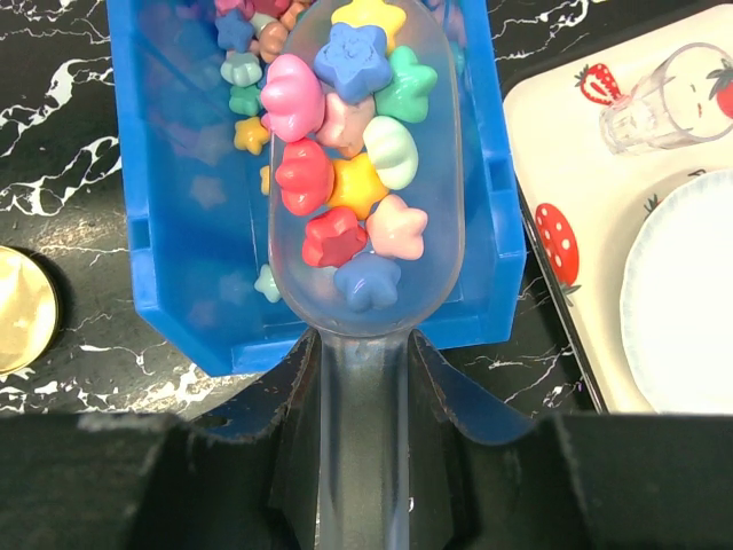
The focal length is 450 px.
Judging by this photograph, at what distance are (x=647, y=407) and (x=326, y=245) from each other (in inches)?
13.07

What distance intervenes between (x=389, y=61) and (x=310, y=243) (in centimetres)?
6.2

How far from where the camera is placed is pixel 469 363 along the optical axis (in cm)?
34.1

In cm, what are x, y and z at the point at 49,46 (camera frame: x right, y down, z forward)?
(-21.5, -15.6, 29.7)

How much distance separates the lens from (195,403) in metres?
0.31

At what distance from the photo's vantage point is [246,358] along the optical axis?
240mm

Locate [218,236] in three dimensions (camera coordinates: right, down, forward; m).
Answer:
(-0.083, -0.023, 0.242)

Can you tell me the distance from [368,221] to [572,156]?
0.26 m

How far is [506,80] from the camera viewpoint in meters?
0.33

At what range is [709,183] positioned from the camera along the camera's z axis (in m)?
0.33

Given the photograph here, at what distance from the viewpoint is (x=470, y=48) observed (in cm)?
18.0

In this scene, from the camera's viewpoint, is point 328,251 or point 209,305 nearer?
point 328,251

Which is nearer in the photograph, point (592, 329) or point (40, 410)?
point (40, 410)

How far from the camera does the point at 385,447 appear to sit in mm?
128

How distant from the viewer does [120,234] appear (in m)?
0.30

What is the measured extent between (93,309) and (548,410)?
1.117 ft

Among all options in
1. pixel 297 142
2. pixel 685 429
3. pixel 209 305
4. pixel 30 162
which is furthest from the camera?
pixel 30 162
